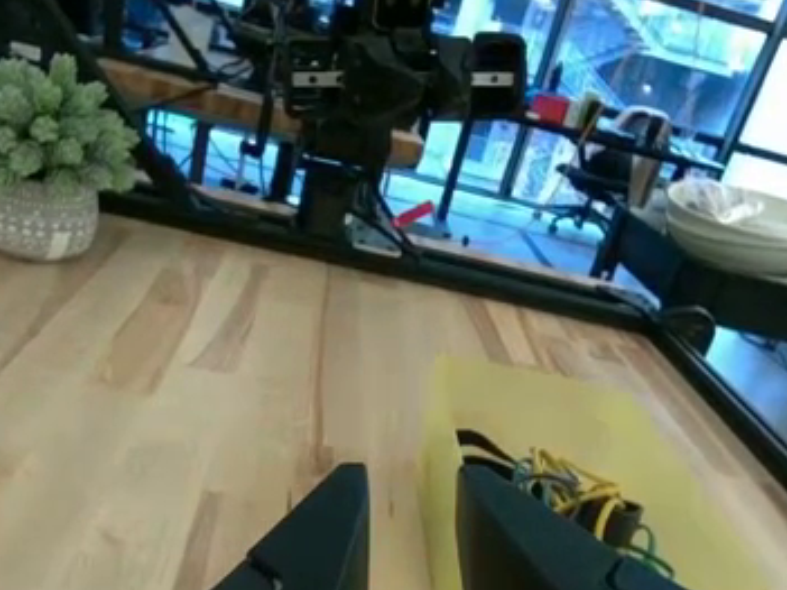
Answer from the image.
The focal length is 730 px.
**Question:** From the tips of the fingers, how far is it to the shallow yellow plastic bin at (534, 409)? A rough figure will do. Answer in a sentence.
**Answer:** It's 0.34 metres.

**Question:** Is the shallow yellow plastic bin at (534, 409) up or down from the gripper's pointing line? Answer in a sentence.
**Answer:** The gripper should go down.

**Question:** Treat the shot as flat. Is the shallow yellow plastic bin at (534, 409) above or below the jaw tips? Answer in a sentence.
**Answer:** In the shot, the shallow yellow plastic bin at (534, 409) is above the jaw tips.

